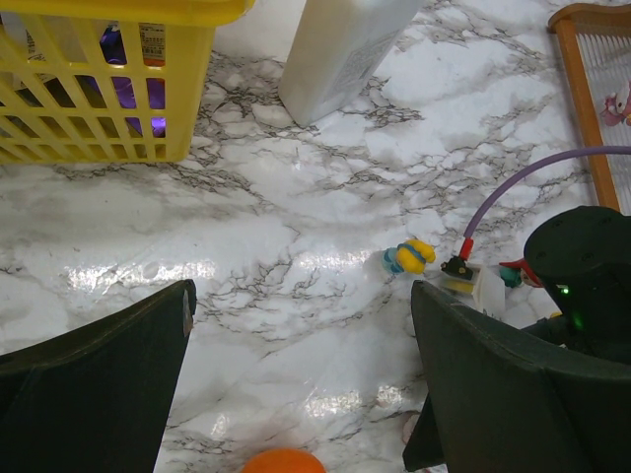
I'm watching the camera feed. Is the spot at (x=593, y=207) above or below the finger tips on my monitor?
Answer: above
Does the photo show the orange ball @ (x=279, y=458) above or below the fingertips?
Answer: below
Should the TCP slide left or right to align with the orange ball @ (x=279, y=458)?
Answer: left
